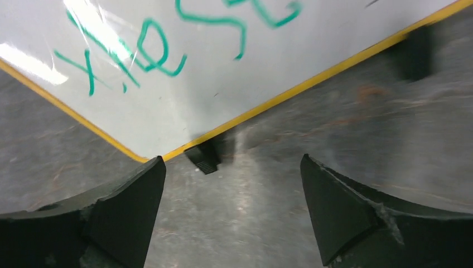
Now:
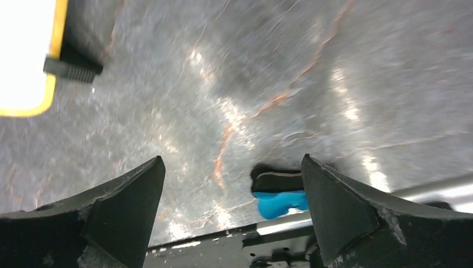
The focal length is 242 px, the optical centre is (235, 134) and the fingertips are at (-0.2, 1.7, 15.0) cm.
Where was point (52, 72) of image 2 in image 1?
[185, 150]
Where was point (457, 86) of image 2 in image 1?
out of view
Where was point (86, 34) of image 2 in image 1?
[230, 141]
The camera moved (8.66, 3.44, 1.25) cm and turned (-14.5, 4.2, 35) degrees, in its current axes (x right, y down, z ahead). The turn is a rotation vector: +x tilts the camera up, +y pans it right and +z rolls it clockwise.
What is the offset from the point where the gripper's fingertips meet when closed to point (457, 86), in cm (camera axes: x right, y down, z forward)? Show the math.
Match in image 1: out of view, so can't triangulate
Estimated depth ≈ 15.3 cm
Right of the camera ≈ 14.2 cm
Down from the camera ≈ -3.1 cm
From the fingertips = (right, down, depth) - fingertips = (14.2, -3.1, 15.3) - (-0.2, 1.7, 15.0) = (14.4, -4.8, 0.3) cm
If I closed now, would that point be between the fingertips? no
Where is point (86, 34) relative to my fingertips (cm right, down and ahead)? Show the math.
Match in image 1: (230, 141)
Lens distortion: small
Corrected for the turn = (230, 141) rotated by (14.5, -4.2, -35) degrees = (199, 90)
Disparity in x = 199 - 86 = 113 px
Pixels from centre = 199 - 235 = -36 px
Depth = (focal length * move right - pixels from centre * move ahead) / disparity = (242 * 8.66 - (-36) * 1.25) / 113 = (2095.72 - (-45)) / 113 = 2140.72 / 113 = 18.9 cm
Right of the camera ≈ -11.8 cm
Down from the camera ≈ -7.9 cm
From the fingertips = (right, down, depth) - fingertips = (-11.8, -7.9, 18.9) - (-0.2, 1.7, 15.0) = (-11.6, -9.6, 3.9) cm
If I closed now, would that point be between the fingertips? no
